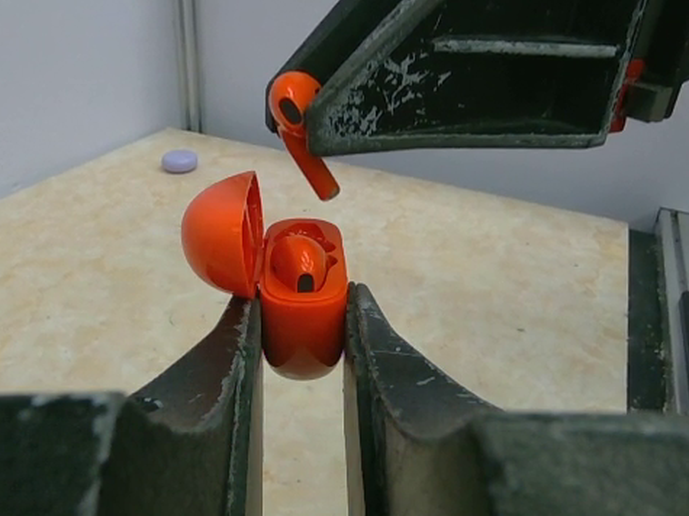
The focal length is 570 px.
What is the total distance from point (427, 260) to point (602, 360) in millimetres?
192

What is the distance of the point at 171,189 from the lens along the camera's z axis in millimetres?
722

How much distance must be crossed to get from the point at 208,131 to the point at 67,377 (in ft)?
2.082

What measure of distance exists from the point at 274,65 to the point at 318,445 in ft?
2.116

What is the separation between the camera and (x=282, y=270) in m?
0.126

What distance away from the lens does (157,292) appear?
0.527 metres

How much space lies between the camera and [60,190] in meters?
0.698

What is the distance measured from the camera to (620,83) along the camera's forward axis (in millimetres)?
139

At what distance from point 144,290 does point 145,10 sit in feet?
1.664

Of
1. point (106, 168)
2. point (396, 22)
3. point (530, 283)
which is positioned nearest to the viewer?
point (396, 22)

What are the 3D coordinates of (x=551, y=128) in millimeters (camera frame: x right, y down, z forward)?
(53, -33, 147)

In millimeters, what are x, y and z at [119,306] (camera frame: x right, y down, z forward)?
(-204, 44, 503)

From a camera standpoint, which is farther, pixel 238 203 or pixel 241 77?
pixel 241 77

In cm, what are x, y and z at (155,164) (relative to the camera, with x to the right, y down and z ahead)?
(-27.2, -13.5, 79.3)

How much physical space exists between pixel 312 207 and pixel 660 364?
15.54 inches

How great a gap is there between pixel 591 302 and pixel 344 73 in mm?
503

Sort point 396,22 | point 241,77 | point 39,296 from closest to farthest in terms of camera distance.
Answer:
point 396,22
point 39,296
point 241,77

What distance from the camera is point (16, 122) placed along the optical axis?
2.196 feet

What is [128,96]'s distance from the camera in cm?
83.2

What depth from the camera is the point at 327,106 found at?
12.0cm

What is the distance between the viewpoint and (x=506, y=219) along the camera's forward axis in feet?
2.296

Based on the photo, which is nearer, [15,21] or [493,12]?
[493,12]

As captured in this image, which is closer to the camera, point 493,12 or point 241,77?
point 493,12
